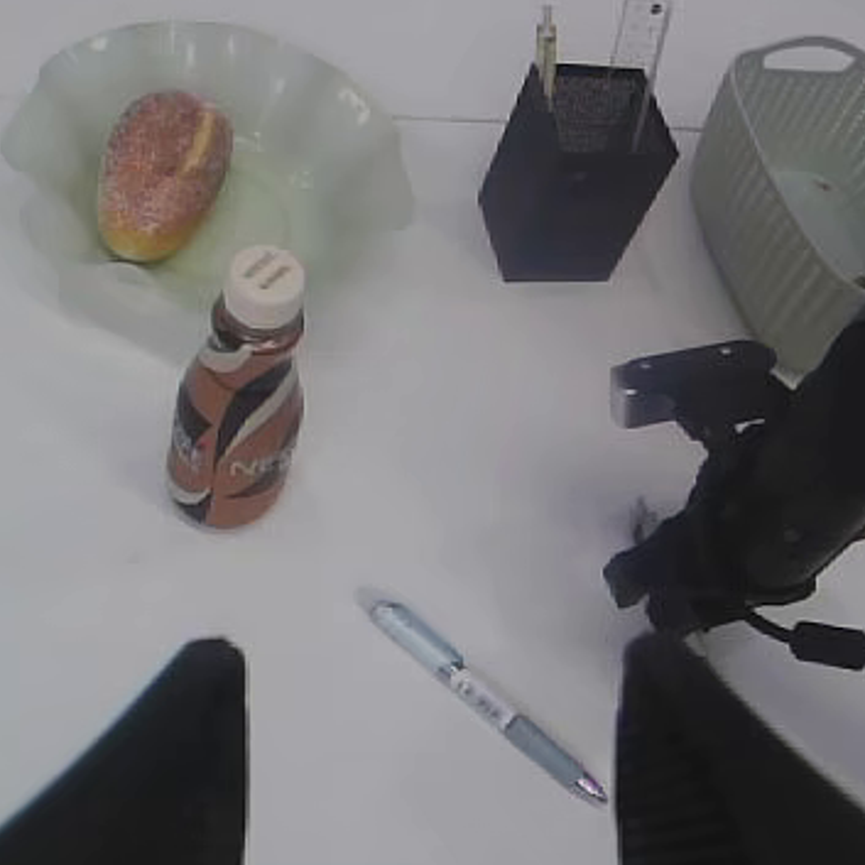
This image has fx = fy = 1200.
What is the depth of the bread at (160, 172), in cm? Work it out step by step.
Real size ~ 9.8 cm
Edges: (132, 258), (187, 93)
Size in pixels = sqrt((187 - 132)**2 + (258 - 93)**2) = 174 px
Distance = focal length * real size / size in pixels = 1200 * 9.8 / 174 = 67.6 cm
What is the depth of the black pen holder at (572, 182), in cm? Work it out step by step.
Real size ~ 13.0 cm
Edges: (534, 280), (620, 69)
Size in pixels = sqrt((620 - 534)**2 + (280 - 69)**2) = 228 px
Distance = focal length * real size / size in pixels = 1200 * 13.0 / 228 = 68.4 cm
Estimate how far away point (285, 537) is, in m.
0.595
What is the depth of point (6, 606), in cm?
54.4
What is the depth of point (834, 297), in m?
0.675
